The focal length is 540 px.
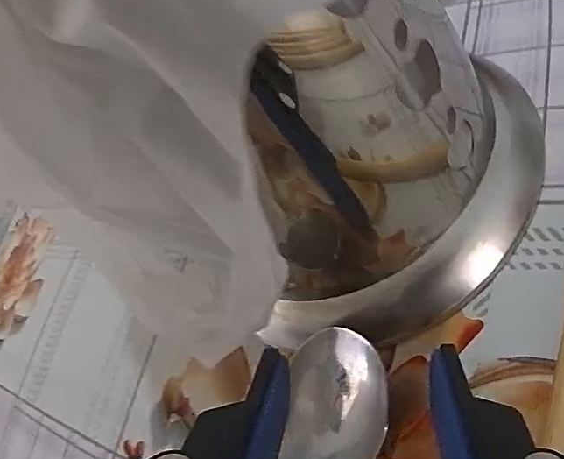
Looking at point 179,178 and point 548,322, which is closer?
point 179,178

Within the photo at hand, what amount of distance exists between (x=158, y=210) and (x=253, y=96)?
2.7 cm

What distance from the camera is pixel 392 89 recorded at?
0.339ft

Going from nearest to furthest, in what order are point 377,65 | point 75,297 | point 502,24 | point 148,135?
point 148,135 → point 377,65 → point 502,24 → point 75,297

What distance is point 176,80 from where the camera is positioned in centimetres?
6.4

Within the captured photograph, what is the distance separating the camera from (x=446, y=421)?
0.09 meters

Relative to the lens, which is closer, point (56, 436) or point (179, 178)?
point (179, 178)

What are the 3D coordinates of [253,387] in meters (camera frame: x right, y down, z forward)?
(-0.006, 0.031, 0.102)

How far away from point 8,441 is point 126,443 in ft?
0.33

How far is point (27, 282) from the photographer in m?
0.30

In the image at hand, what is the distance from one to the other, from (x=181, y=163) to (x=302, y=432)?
7.2 centimetres

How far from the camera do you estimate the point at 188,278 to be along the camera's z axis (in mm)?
108

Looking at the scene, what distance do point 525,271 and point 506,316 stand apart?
0.043ft

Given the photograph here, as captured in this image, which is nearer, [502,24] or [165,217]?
[165,217]

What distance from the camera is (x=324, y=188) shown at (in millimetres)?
116

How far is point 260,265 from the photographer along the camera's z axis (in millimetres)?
95

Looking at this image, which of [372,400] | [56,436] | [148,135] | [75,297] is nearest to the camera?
[148,135]

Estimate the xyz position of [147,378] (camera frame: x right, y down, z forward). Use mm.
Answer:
(-51, 54, 189)

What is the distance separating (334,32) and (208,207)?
3.8 centimetres

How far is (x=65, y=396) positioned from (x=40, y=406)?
21 millimetres

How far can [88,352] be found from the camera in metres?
0.22

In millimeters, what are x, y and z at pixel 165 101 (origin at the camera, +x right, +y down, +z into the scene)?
(-16, -17, 72)

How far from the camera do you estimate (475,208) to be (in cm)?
13.2
